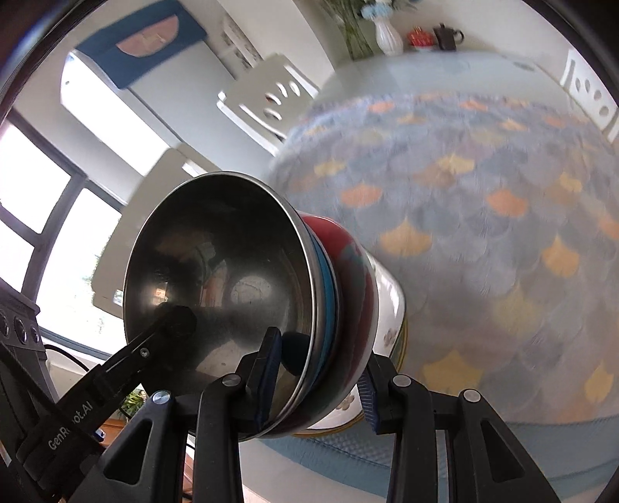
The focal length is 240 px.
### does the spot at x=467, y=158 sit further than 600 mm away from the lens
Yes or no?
no

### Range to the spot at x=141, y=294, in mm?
~116 mm

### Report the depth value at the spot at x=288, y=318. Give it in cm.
~12.5 cm

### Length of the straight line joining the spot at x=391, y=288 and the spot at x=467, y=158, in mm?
~240 mm

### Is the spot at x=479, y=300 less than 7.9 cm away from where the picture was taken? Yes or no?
no

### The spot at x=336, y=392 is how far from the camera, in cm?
~8.3 cm

